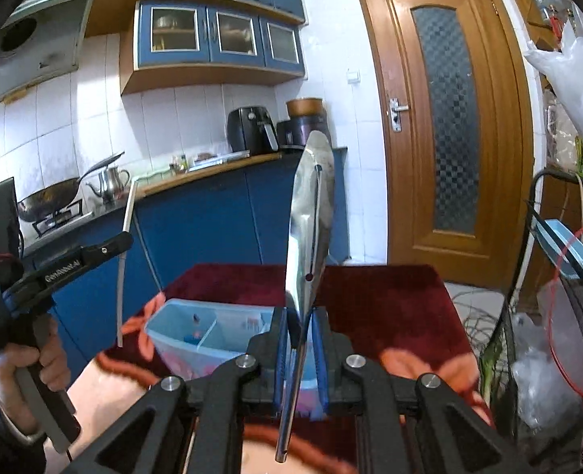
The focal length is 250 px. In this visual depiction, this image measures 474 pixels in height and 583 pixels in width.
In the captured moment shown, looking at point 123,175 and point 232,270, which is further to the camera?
point 123,175

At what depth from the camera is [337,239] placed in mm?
1587

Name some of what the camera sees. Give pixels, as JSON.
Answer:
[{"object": "wire rack", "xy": [570, 314]}, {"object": "light blue utensil box", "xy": [204, 334]}]

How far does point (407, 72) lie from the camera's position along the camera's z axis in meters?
0.953

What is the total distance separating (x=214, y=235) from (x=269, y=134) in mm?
597

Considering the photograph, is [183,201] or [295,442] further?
[183,201]

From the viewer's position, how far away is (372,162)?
4.537ft

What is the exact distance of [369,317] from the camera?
1.120 feet

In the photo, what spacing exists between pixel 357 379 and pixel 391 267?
43.0 cm

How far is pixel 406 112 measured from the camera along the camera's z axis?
105.3cm

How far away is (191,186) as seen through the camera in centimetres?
79.2

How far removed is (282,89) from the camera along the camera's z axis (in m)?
1.562

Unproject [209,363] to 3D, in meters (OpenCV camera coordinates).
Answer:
(-0.075, 0.113, 0.193)

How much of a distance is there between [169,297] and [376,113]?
135.7 centimetres

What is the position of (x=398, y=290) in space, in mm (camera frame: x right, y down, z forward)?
(182, 90, 388)

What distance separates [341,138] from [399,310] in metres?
1.342

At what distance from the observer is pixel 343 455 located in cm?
15.8

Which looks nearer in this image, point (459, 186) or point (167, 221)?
point (167, 221)
